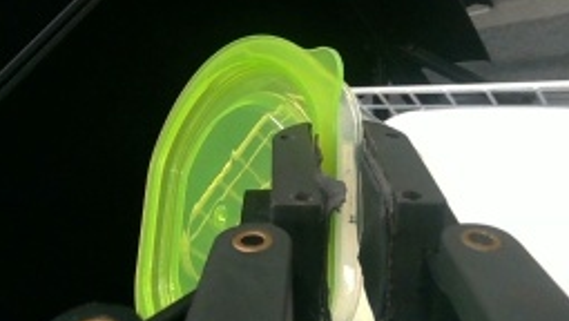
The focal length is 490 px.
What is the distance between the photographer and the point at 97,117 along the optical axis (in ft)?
3.645

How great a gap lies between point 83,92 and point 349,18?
793 millimetres

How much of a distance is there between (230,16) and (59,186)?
1.964 feet

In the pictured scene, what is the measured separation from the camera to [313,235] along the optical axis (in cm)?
7.8

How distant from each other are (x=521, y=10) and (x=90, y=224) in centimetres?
150.2

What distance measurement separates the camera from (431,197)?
0.251 feet

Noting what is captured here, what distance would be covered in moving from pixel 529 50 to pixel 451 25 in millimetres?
292

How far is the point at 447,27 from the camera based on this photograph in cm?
139.4

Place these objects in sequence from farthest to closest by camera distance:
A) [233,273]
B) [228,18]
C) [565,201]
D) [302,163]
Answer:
[228,18]
[565,201]
[302,163]
[233,273]

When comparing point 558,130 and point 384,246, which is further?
point 558,130

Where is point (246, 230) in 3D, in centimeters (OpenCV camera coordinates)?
(-0.6, 1.1, 7.4)

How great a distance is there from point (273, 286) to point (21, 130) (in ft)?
3.647

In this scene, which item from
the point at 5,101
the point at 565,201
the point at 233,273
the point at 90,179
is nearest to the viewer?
the point at 233,273

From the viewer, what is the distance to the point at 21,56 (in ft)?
3.320

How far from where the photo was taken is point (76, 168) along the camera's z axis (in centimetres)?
110.0

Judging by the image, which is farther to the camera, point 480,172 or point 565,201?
point 480,172

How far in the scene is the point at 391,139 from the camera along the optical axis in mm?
99

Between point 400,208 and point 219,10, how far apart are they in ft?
4.148

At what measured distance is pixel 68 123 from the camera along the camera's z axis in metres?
1.077

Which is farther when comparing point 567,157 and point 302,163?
point 567,157

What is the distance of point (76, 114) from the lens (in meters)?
1.087

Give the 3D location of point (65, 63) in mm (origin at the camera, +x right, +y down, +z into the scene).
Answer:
(-480, -214, 1062)

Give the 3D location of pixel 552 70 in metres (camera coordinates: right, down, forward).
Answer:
(0.768, -0.260, 1.360)
